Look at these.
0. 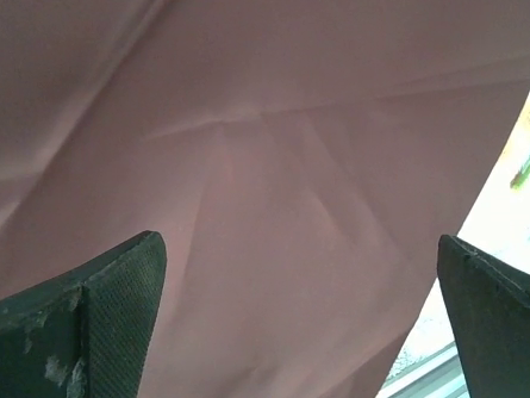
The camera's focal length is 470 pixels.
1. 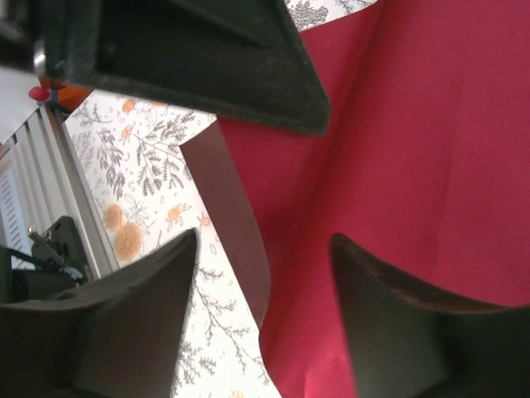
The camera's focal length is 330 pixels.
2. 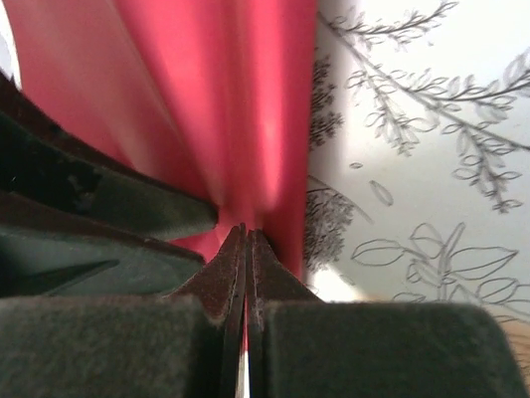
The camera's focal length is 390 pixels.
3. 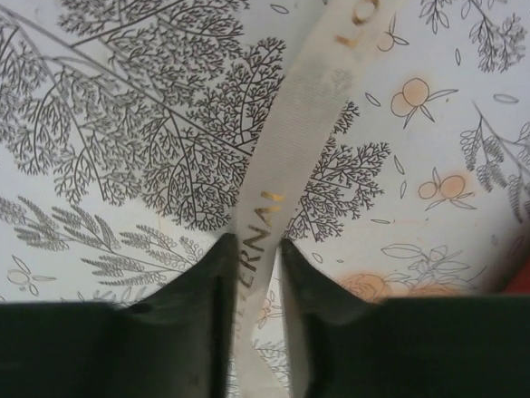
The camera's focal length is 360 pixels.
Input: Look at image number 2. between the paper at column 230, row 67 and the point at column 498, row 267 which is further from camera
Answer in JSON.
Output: {"answer": "paper at column 230, row 67"}
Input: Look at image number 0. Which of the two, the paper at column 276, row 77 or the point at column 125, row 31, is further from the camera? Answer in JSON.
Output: {"answer": "paper at column 276, row 77"}
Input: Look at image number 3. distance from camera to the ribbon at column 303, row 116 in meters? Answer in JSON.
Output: {"answer_m": 0.129}
